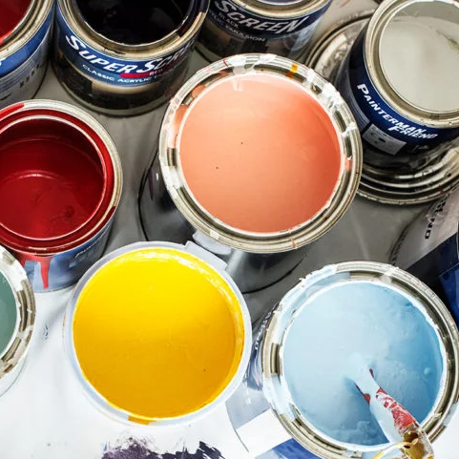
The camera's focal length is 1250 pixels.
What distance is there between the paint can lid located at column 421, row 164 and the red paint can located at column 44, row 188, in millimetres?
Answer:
289 millimetres
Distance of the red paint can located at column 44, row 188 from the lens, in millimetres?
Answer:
920 millimetres
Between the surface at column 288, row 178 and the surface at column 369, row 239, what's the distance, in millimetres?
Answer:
117 millimetres
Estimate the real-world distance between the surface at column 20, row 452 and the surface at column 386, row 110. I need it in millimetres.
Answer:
362 millimetres
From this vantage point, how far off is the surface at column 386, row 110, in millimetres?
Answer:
877 millimetres
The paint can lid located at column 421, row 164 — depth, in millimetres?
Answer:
968 millimetres
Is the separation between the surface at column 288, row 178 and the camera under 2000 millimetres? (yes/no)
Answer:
yes
